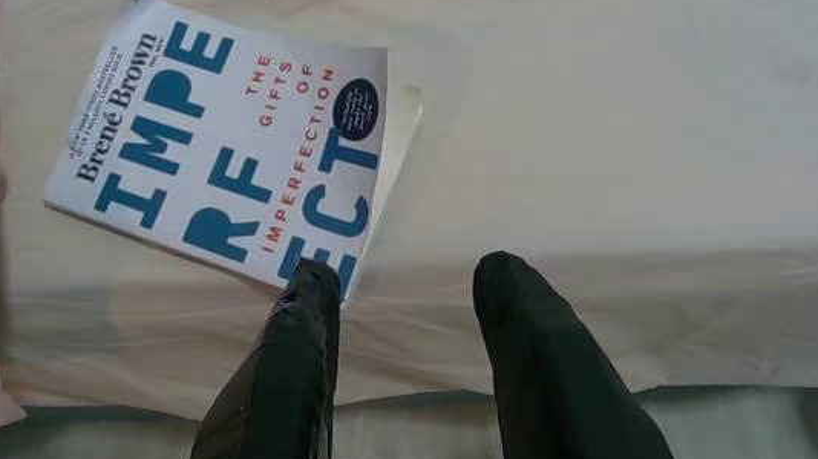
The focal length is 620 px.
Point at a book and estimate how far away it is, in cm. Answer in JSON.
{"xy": [224, 146], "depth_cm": 37.6}
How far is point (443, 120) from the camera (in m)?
0.41
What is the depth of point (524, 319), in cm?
8.3
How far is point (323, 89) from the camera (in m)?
0.37
